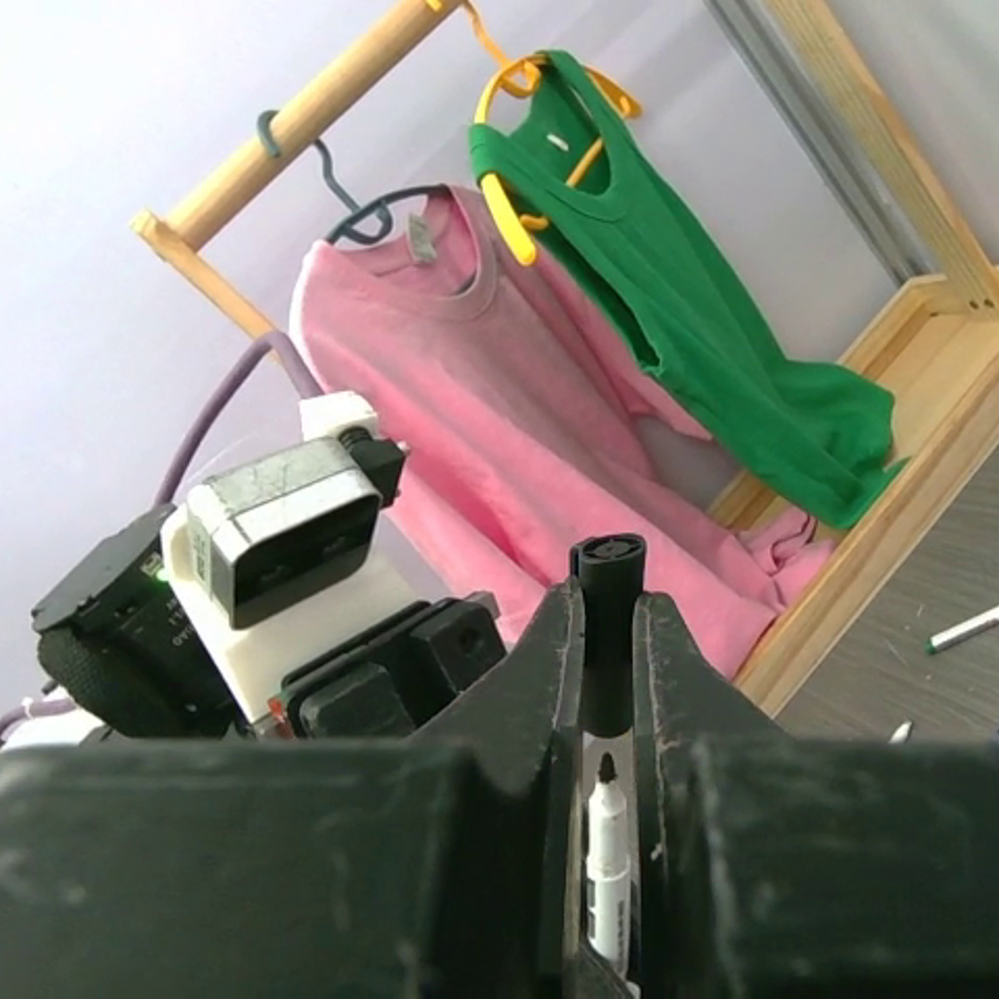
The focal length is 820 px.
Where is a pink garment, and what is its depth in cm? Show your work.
Pixel: (490, 365)
Endpoints: (322, 242), (739, 663)
Size in pixels = sqrt((739 - 322)^2 + (663 - 242)^2) = 593 px
True size: about 43.3 cm
Distance = focal length * true size / size in pixels = 820 * 43.3 / 593 = 59.9 cm
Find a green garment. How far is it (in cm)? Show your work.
Pixel: (781, 442)
Endpoints: (522, 122), (875, 497)
Size in pixels = sqrt((875 - 522)^2 + (497 - 122)^2) = 515 px
True size: about 41.7 cm
Distance = focal length * true size / size in pixels = 820 * 41.7 / 515 = 66.4 cm
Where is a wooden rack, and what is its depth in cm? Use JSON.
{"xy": [970, 342], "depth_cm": 83.8}
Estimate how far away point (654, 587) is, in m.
0.624
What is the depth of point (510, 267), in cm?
71.2
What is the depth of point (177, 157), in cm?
65.7
